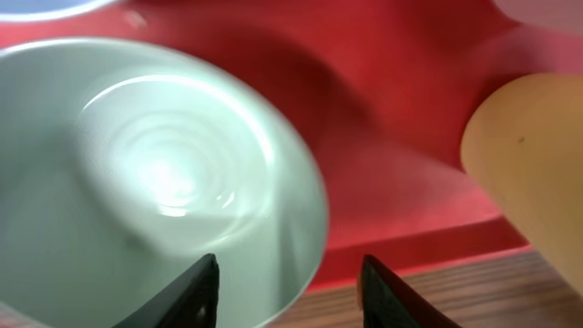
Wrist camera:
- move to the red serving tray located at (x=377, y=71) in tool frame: 36 millimetres to the right; 53 millimetres up; 56 millimetres forward.
